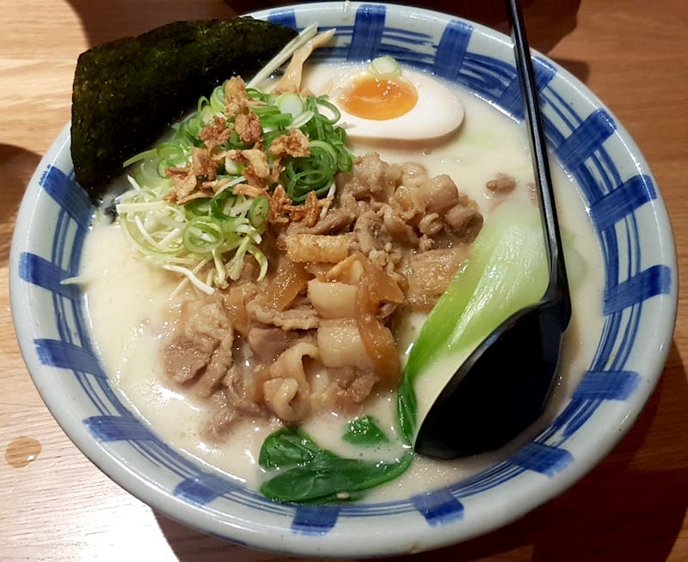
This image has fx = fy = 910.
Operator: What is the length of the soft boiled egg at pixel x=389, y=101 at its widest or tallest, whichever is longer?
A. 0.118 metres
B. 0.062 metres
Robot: B.
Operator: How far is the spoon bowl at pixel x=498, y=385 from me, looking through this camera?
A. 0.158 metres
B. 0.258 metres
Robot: B.
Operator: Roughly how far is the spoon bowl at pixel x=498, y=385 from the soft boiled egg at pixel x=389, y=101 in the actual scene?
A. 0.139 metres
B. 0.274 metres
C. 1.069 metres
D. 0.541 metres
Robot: A.
